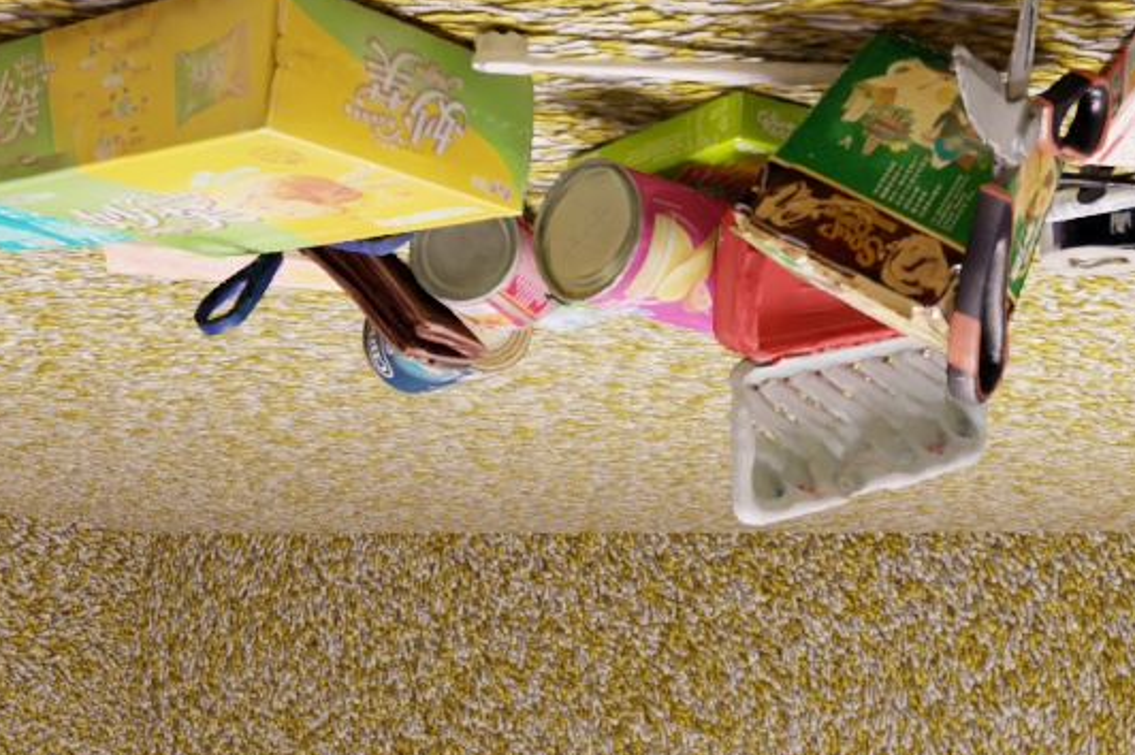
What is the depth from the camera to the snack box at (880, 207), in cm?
83.2
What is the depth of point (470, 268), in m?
1.088
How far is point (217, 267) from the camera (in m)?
1.186
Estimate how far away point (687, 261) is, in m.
0.944
